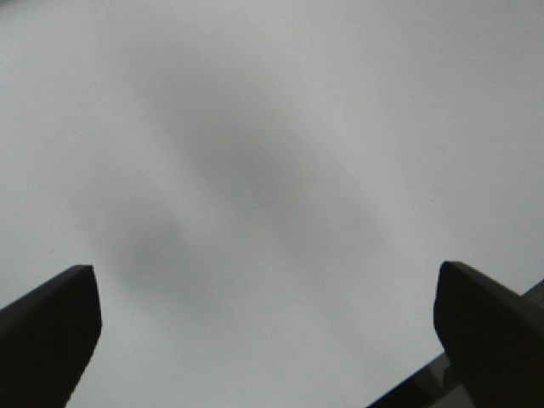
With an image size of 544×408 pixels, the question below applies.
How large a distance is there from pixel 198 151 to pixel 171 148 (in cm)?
1.5

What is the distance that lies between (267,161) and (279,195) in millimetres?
21

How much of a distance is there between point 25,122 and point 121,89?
0.054 m

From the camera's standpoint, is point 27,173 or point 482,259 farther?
point 482,259

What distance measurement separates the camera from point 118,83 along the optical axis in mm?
240

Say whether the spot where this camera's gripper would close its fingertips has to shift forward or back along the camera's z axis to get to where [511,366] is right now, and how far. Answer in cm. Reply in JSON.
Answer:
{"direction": "back", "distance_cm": 3.1}

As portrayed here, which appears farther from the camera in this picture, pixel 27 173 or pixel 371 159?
pixel 371 159

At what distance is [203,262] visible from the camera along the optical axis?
0.241 meters

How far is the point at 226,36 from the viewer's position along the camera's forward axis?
250mm

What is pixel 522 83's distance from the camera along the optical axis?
0.278 m

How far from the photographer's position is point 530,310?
0.298 ft

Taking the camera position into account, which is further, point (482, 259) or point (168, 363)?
point (482, 259)

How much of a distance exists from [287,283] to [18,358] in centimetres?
17.6

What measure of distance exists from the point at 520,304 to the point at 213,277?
17.4 centimetres

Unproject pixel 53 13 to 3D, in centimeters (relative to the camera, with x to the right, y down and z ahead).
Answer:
(-12.3, -9.7, 23.9)

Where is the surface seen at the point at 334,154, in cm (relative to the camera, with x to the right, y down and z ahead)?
(3.9, -1.9, 25.5)

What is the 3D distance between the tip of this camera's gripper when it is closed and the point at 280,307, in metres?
0.132

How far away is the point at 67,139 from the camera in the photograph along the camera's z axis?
23.5cm

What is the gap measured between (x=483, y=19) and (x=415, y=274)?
0.173m

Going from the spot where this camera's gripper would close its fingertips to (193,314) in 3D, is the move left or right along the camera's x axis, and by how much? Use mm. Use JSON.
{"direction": "left", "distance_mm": 44}

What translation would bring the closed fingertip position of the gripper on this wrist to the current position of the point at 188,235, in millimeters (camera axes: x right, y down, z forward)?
(-47, -3, 119)

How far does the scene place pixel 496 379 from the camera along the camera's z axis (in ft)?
0.310

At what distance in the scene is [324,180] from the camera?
9.94 inches

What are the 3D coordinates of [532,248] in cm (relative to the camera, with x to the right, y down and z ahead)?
(16.8, 4.0, 27.2)

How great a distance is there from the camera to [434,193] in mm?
266
